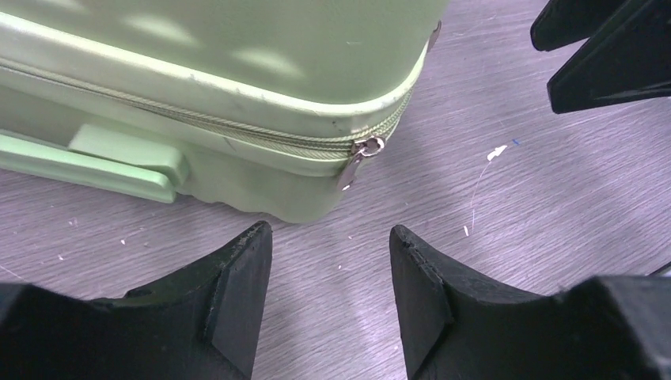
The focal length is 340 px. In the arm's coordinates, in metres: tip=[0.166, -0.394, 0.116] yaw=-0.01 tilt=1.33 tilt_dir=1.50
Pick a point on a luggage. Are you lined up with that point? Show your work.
Luggage: pixel (229, 100)
Spot straight below the gripper: (296, 279)
Error right in the picture: about -0.045 m
Error up in the picture: about 0.030 m
Picture right, in the arm's axes = (cos(yaw), sin(yaw)) = (cos(-0.01), sin(-0.01)) = (1.000, -0.010)
Picture up, in the arm's axes = (-sin(yaw), cos(yaw)) = (0.010, 1.000)
Move = error right * picture right + error up * picture up = -0.045 * (1.000, -0.010) + 0.030 * (0.010, 1.000) = (-0.045, 0.030) m
Target = tip + move = (0.166, -0.394) + (-0.045, 0.030) = (0.121, -0.364) m
Length of the move = sqrt((-0.045)^2 + 0.030^2) = 0.054 m
Lined up (within 0.02 m)? 0.054 >= 0.02, so no
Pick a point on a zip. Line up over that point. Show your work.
Zip: pixel (343, 148)
Spot straight below the gripper: (296, 279)
Error right in the picture: about -0.002 m
Error up in the picture: about 0.024 m
Picture right, in the arm's axes = (cos(yaw), sin(yaw)) = (cos(-0.01), sin(-0.01)) = (1.000, -0.010)
Picture up, in the arm's axes = (-sin(yaw), cos(yaw)) = (0.010, 1.000)
Move = error right * picture right + error up * picture up = -0.002 * (1.000, -0.010) + 0.024 * (0.010, 1.000) = (-0.002, 0.024) m
Target = tip + move = (0.166, -0.394) + (-0.002, 0.024) = (0.164, -0.370) m
Length of the move = sqrt((-0.002)^2 + 0.024^2) = 0.024 m
Lined up already (within 0.02 m)? 0.024 >= 0.02, so no
